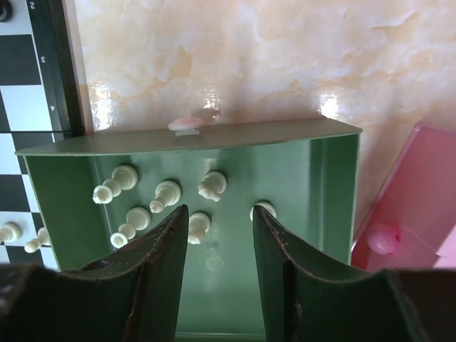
To centre the black-and-white checkered chessboard at pixel x=27, y=126 in a zoomed-in view, which direction should the view window pan, right or left?
Left.
After exchanging the two side halves of this picture, would the right half contain the part of the black-and-white checkered chessboard at pixel x=27, y=126?
Yes.
